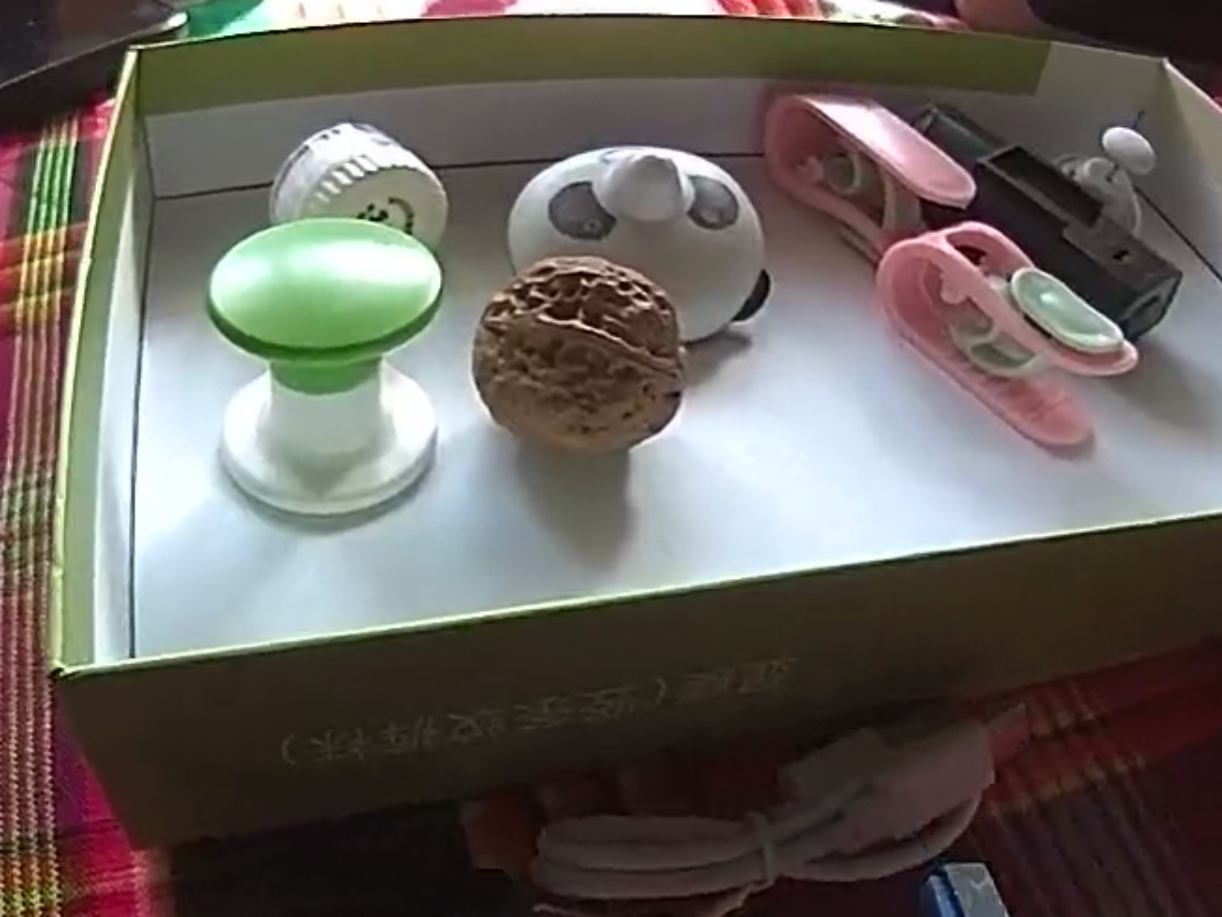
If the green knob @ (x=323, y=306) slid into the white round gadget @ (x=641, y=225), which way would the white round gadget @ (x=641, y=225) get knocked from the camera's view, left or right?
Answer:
right
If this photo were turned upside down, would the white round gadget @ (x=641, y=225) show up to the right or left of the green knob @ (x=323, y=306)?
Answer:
left
